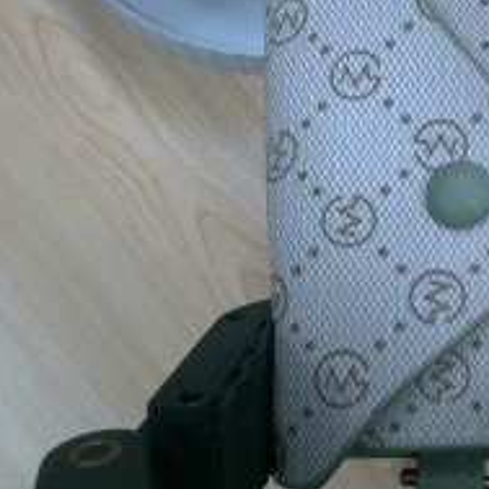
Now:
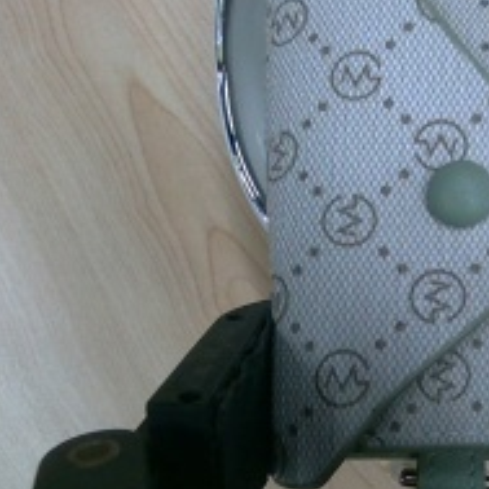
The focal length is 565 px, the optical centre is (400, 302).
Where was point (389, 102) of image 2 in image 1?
moved
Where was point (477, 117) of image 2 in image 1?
moved
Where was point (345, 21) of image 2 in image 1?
moved
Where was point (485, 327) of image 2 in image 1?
moved
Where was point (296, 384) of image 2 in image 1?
moved
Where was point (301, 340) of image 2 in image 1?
moved
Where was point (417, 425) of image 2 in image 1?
moved
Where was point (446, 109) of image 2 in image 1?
moved
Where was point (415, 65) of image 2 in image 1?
moved
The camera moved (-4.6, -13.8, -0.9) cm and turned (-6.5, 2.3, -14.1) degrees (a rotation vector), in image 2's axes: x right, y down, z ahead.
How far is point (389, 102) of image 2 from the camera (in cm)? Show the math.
Match in image 1: it moved, so can't triangulate
Estimated depth ≈ 8.1 cm
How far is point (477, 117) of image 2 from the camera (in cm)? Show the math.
Match in image 1: it moved, so can't triangulate
Estimated depth ≈ 8.1 cm
